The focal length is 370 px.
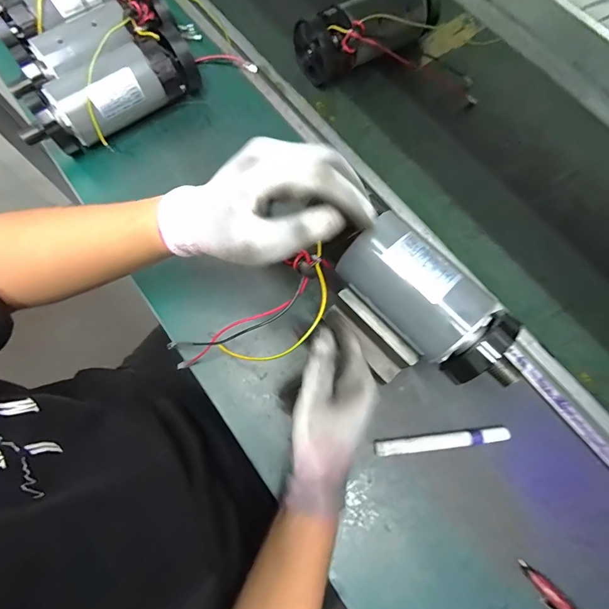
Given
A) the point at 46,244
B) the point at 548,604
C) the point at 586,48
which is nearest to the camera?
the point at 586,48

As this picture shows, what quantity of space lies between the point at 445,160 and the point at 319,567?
549mm

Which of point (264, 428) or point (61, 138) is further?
point (61, 138)

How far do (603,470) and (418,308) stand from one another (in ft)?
0.979

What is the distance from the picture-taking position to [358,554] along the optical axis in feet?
1.261

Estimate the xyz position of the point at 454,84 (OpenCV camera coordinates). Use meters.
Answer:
(0.233, -0.341, 0.552)

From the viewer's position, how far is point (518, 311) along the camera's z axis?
450 millimetres

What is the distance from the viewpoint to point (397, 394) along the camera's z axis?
0.423 meters

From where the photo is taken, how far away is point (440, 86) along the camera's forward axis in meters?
0.555

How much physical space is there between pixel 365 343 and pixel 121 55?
484mm

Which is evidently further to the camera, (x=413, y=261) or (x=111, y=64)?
(x=111, y=64)

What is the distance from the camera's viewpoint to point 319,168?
22.8 cm

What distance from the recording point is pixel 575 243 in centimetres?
51.1

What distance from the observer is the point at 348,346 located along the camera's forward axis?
34.1 cm

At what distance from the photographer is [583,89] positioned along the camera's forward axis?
24.3 centimetres

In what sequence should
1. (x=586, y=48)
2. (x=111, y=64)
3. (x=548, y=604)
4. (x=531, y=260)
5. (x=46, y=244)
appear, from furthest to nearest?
(x=531, y=260), (x=111, y=64), (x=548, y=604), (x=46, y=244), (x=586, y=48)

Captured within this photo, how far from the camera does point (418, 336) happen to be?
0.324m

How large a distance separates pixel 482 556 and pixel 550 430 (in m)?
0.152

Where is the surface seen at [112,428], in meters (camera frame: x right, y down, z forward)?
(-0.194, 0.125, 0.375)

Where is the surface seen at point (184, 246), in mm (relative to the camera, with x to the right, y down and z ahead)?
(-95, -47, 288)

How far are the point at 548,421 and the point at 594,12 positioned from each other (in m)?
0.381

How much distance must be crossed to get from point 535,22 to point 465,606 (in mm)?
504

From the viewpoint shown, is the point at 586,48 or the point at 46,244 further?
the point at 46,244
